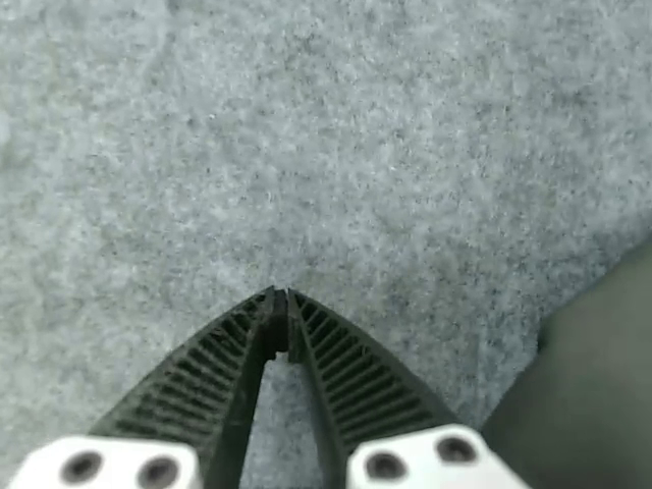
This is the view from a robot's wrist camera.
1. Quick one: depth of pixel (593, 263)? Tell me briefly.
Pixel (593, 263) lies at roughly 14.4 cm from the camera.
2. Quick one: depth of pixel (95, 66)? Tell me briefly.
Pixel (95, 66) lies at roughly 13.6 cm from the camera.
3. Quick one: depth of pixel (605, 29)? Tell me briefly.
Pixel (605, 29) lies at roughly 14.8 cm from the camera.
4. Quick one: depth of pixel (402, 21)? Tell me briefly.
Pixel (402, 21) lies at roughly 14.3 cm from the camera.
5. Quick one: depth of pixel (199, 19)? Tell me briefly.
Pixel (199, 19) lies at roughly 13.9 cm from the camera.
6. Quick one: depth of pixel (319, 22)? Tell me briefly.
Pixel (319, 22) lies at roughly 14.2 cm from the camera.
